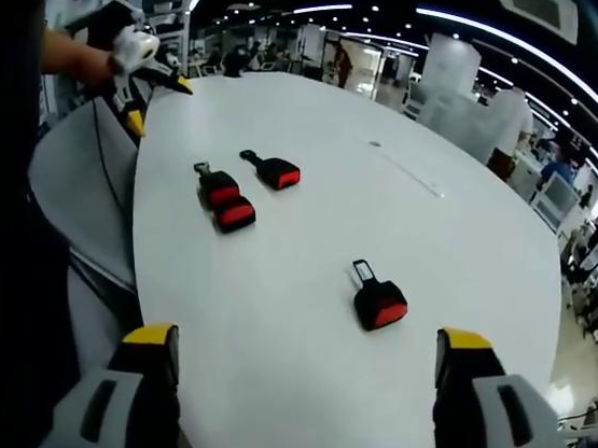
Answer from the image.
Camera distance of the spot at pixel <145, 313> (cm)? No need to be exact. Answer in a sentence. Measured from the camera, the spot at pixel <145, 313> is 20 centimeters away.
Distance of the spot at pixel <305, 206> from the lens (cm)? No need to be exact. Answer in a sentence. The camera is separated from the spot at pixel <305, 206> by 36 centimeters.
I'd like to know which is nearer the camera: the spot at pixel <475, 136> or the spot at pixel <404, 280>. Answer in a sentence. Depth-wise, of the spot at pixel <475, 136> and the spot at pixel <404, 280>, the nearer is the spot at pixel <404, 280>.
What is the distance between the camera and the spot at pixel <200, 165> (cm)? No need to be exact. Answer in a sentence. The spot at pixel <200, 165> lies at roughly 41 centimeters from the camera.
